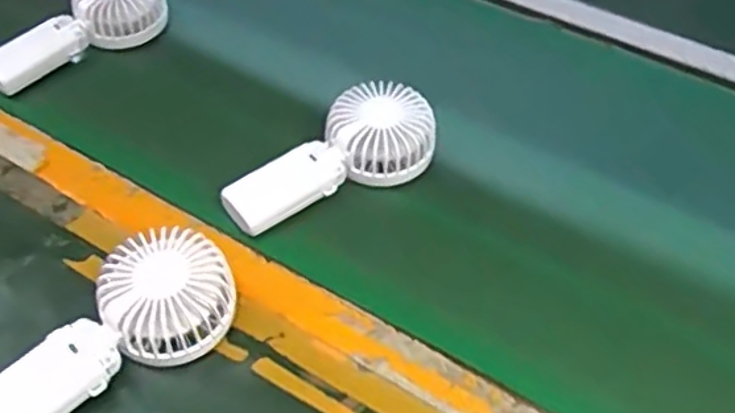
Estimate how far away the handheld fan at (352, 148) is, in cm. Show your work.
Opposite edges: (221, 191), (435, 115)
Real span ≈ 18.1 cm
Span in the image = √((435 − 221)² + (191 − 115)²) = 227 px
Focal length ≈ 750 px
Distance = focal length × real span ÷ span in the image = 750 × 18.1 ÷ 227 = 59.8 cm
